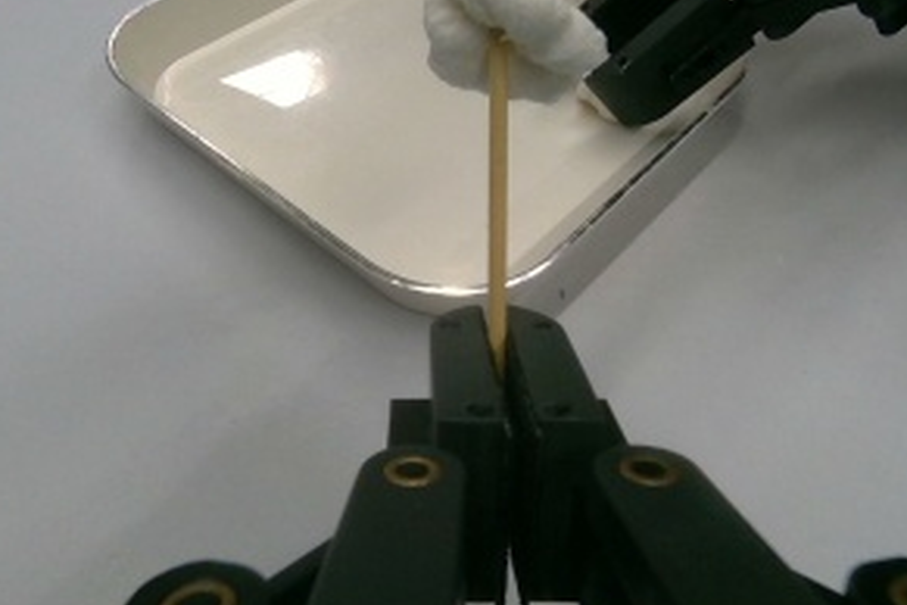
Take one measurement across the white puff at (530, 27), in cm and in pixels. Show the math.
True size ≈ 2.7 cm
Edge pixels: (426, 9), (601, 40)
Size in pixels = √((601 − 426)² + (40 − 9)²) = 178 px
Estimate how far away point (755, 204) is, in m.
0.189
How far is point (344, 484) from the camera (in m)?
0.138
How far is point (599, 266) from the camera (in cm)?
17.3
